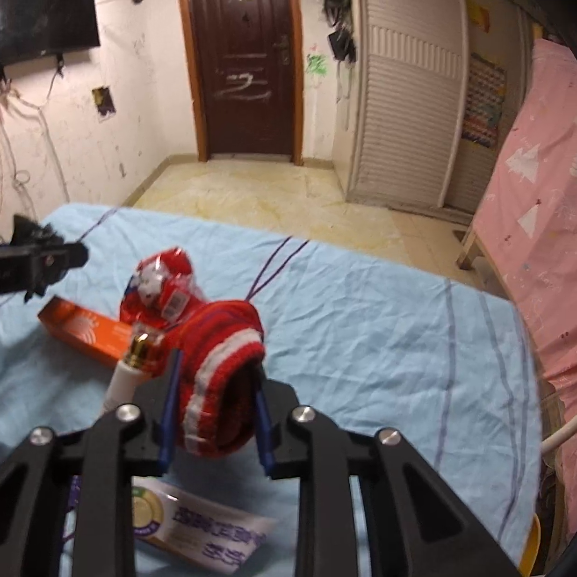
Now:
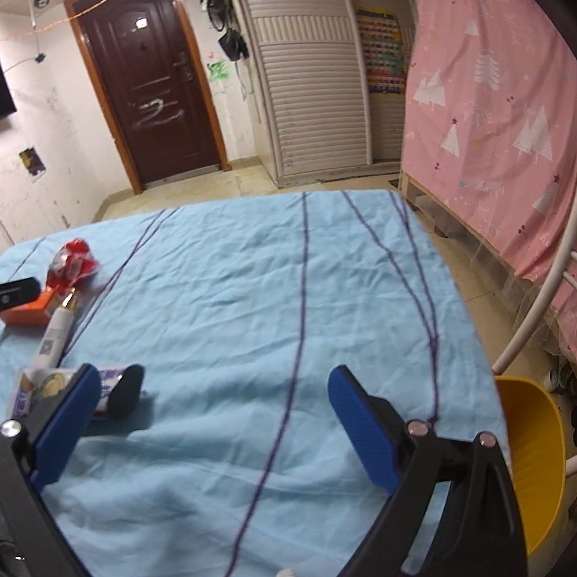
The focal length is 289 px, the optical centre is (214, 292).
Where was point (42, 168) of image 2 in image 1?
[112, 110]
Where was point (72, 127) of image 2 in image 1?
[152, 77]
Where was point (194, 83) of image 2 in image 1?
[289, 69]
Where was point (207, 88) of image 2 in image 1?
[301, 78]
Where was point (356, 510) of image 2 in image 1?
out of view
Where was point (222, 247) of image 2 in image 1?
[371, 336]
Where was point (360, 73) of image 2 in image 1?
[458, 115]
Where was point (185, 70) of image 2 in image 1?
[283, 54]
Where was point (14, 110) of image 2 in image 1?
[97, 44]
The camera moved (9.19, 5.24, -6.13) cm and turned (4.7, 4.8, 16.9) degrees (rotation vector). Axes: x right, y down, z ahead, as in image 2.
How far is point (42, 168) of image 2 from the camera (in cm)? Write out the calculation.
Same point in image 1: (112, 110)
Lens distortion: too large to triangulate
Depth ≈ 152.5 cm
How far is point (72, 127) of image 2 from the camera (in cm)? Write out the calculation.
Same point in image 1: (152, 77)
Lens distortion: too large to triangulate
Depth ≈ 195.1 cm
